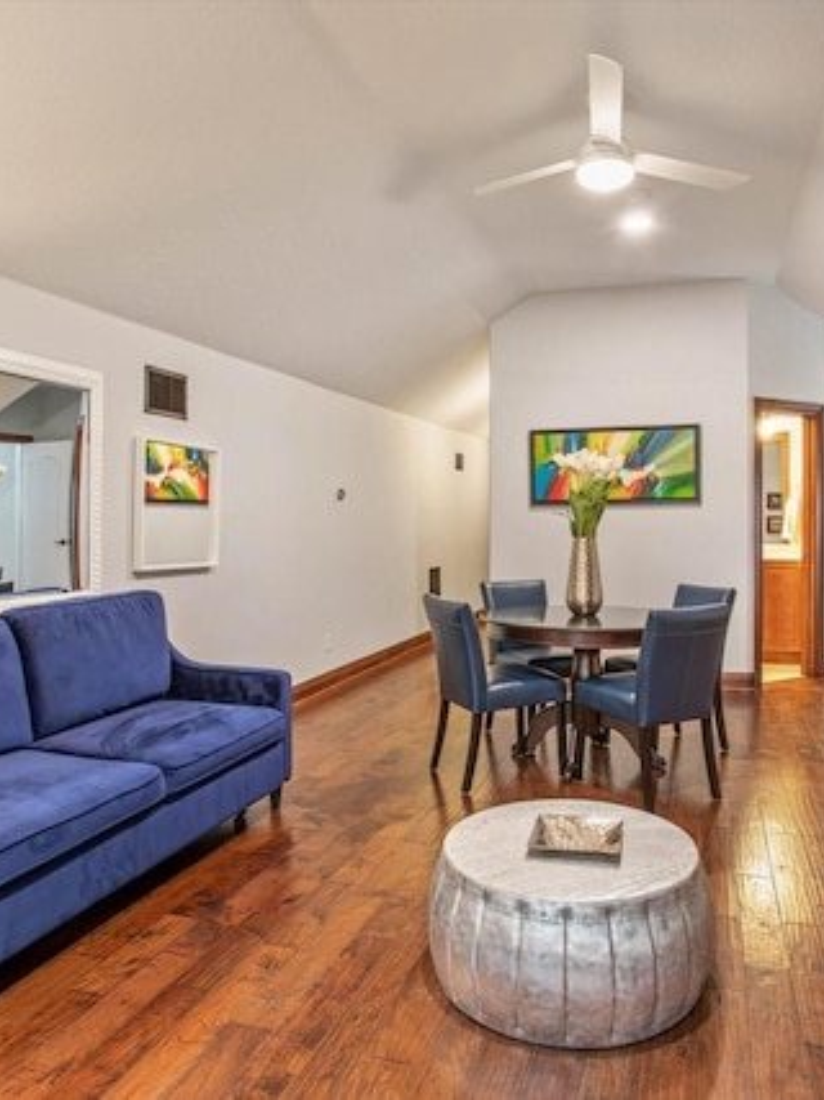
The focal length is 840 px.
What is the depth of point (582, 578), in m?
4.219
